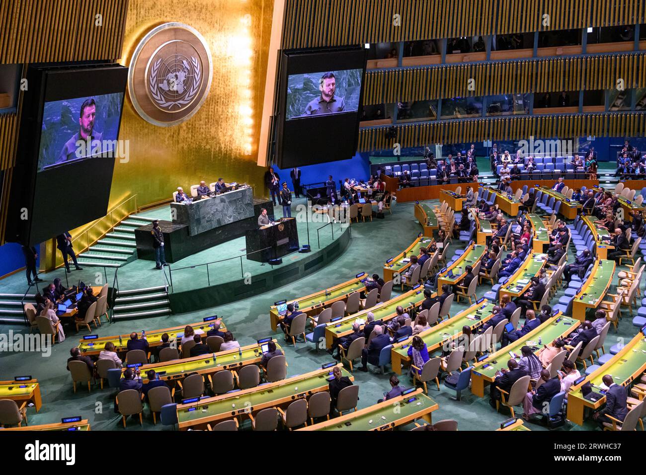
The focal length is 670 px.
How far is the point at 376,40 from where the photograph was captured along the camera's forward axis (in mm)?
22328

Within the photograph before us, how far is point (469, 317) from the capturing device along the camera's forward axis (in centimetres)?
1366

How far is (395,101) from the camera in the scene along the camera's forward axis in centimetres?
2575

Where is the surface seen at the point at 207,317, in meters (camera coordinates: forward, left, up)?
(14.95, 2.57, -1.79)

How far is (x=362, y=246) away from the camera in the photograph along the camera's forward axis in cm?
2141

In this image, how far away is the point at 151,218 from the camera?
20.4 meters

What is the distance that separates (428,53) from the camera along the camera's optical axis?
26.2 m

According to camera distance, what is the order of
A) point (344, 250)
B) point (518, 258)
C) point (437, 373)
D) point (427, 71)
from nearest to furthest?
1. point (437, 373)
2. point (518, 258)
3. point (344, 250)
4. point (427, 71)

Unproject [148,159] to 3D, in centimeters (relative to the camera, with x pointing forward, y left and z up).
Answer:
(2092, 543, 242)

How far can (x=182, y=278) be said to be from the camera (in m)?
17.3

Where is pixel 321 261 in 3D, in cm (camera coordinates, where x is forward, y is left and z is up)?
(1955, 5, -70)

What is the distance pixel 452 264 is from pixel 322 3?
8764mm

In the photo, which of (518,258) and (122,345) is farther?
(518,258)

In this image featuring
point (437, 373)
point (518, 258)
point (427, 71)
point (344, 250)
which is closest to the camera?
point (437, 373)

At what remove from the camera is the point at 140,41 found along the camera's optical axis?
19281mm

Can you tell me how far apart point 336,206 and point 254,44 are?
20.1 feet

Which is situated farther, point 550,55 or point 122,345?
point 550,55

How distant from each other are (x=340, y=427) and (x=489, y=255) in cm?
917

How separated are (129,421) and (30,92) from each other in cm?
700

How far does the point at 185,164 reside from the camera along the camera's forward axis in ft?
72.5

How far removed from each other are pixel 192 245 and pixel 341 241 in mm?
4636

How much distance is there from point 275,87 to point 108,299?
24.8ft
